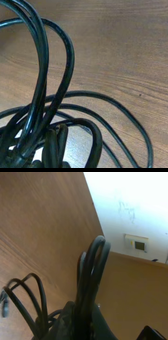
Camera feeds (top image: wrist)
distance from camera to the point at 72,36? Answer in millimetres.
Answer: 550 millimetres
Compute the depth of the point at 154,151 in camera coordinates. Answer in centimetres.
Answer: 35.6 centimetres
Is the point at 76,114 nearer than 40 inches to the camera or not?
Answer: yes
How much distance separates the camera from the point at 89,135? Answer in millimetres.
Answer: 432 millimetres
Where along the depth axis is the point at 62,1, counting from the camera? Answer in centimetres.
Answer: 61.6 centimetres
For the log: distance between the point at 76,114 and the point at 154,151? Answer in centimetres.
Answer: 17.7 centimetres
